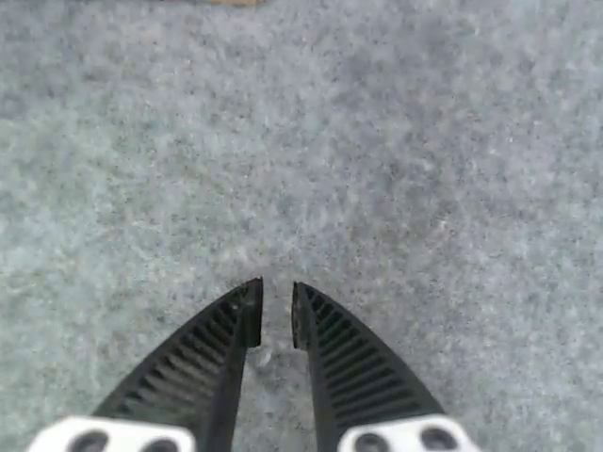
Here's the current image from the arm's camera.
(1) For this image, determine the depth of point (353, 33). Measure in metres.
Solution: roughly 0.151 metres
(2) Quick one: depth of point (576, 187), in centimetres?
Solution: roughly 16.1 centimetres
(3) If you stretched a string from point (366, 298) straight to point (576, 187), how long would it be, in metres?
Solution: roughly 0.092 metres
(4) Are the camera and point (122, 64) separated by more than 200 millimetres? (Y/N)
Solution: N
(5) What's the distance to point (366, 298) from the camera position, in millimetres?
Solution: roughly 145 millimetres
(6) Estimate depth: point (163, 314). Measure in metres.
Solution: roughly 0.134 metres
